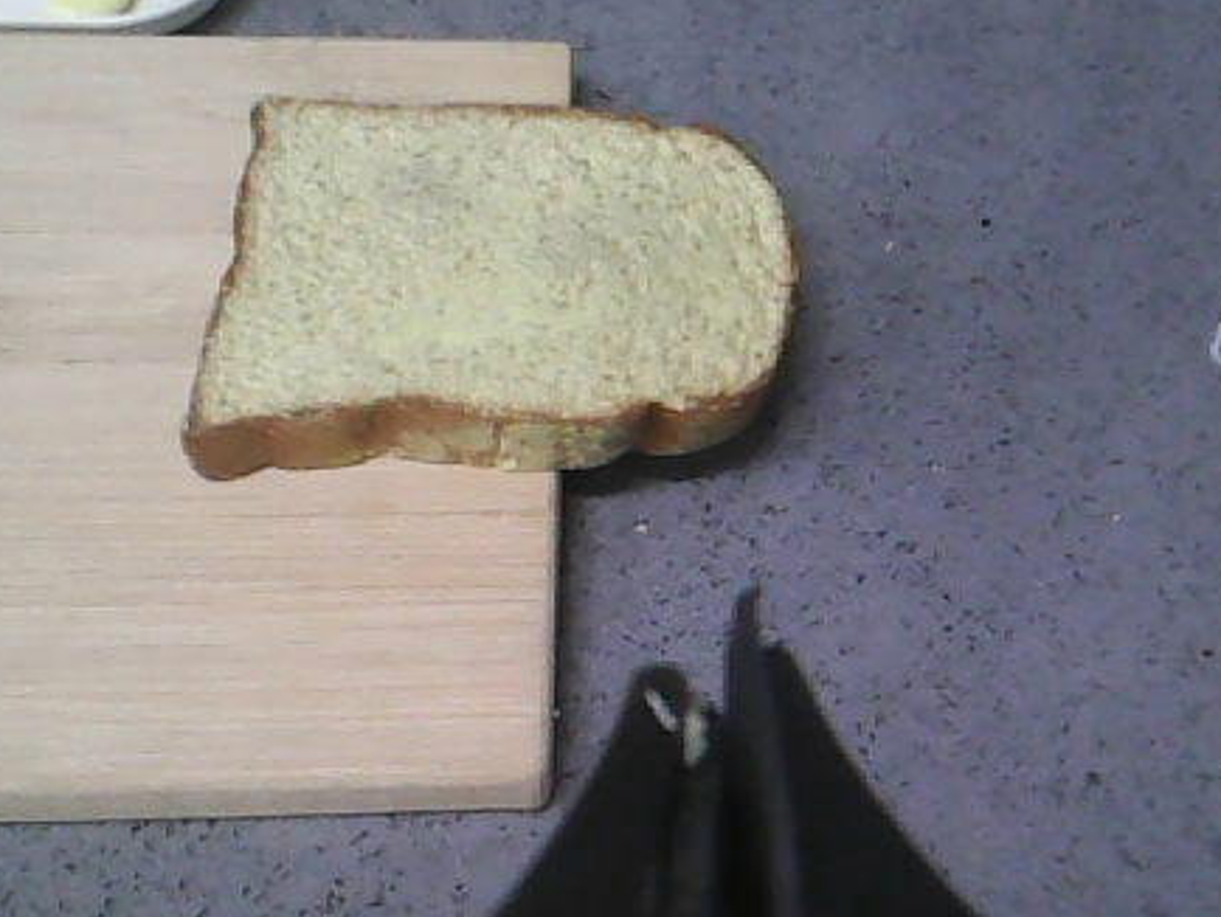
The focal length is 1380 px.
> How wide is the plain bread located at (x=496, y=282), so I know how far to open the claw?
5.5 inches
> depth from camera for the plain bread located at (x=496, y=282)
13.4 inches
